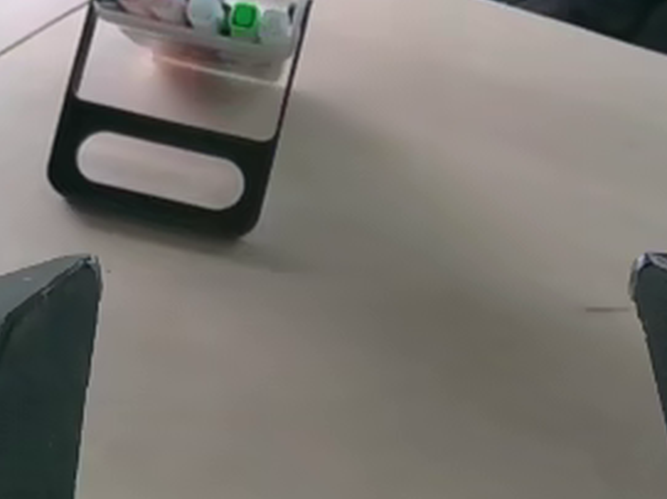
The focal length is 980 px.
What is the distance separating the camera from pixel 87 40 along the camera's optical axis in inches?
13.67

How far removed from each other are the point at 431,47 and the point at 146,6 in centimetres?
24.1

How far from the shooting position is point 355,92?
0.471 m

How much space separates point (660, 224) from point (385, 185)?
4.83 inches

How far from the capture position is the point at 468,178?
0.421 meters

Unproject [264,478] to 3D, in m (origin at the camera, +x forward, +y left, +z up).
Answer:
(0.259, 0.019, -0.061)

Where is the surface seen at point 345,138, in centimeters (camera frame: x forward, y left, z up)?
(42.8, -0.5, 4.9)

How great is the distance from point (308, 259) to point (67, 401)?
0.259 m

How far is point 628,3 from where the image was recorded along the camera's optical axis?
909 millimetres

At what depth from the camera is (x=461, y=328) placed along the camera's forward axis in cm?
33.4

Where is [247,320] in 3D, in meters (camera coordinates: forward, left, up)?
(0.312, 0.028, -0.023)

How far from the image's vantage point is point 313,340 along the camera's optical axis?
0.311 meters

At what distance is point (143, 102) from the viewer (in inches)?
15.29

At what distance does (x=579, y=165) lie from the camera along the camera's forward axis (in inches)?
17.97

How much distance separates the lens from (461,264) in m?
0.366
